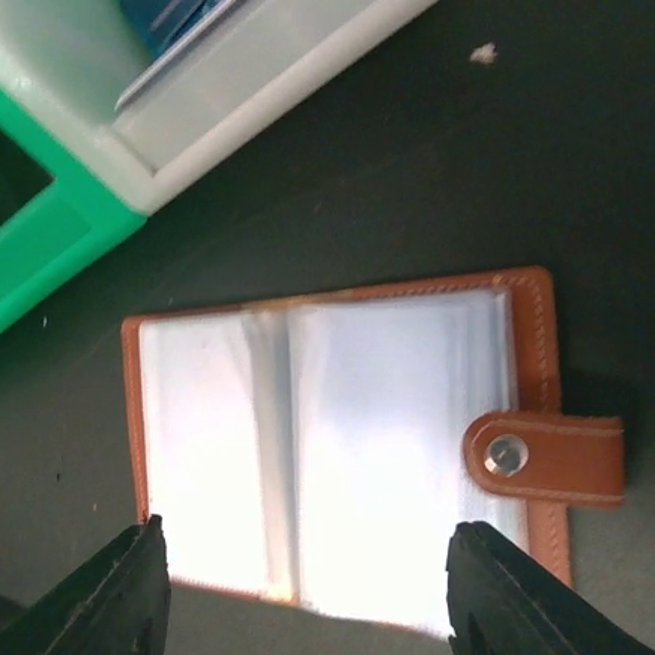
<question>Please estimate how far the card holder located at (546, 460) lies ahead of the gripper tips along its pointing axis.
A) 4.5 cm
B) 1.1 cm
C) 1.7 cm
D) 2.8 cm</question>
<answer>A)</answer>
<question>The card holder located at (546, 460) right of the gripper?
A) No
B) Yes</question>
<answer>B)</answer>
